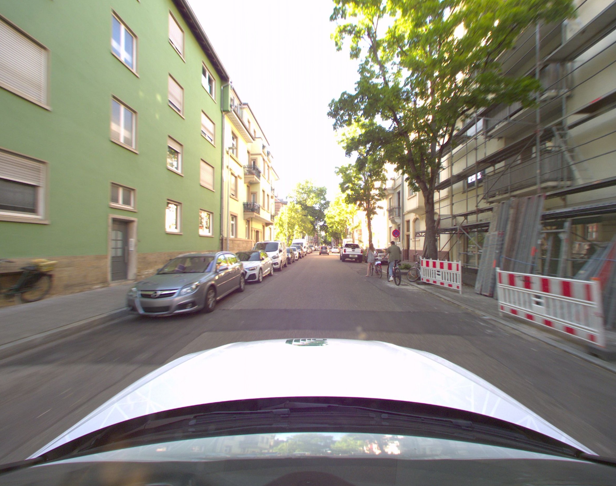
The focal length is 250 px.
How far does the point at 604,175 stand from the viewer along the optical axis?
7195 mm

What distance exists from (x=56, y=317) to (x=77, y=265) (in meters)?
2.86

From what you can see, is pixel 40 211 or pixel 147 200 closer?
pixel 40 211

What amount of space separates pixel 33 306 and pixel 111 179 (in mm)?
4548

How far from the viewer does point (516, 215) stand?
7.70 metres

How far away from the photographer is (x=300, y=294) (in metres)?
8.06

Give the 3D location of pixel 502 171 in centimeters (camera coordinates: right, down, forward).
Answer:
(724, -263, 961)

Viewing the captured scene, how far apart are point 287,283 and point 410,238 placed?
15.8 m

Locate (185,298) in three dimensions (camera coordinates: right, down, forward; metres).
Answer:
(-2.63, 1.16, 5.36)

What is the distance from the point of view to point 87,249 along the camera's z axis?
7.67 m

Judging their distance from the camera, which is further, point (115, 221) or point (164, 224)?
point (164, 224)

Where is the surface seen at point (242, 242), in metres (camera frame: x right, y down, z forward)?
(-5.84, 0.00, 22.53)

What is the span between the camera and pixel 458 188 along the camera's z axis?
582 inches

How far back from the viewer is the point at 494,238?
8174 millimetres

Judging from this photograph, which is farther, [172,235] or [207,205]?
[207,205]

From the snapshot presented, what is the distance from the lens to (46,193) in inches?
259

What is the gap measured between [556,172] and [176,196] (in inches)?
587

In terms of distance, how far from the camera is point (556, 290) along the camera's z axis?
4446mm

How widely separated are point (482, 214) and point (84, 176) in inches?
635

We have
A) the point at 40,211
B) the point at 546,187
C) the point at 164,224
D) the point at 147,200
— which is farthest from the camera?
the point at 164,224

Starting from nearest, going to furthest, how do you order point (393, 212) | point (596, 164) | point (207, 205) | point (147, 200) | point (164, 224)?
1. point (596, 164)
2. point (147, 200)
3. point (164, 224)
4. point (207, 205)
5. point (393, 212)

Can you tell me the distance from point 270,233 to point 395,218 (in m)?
17.1

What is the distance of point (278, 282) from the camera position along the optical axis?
432 inches
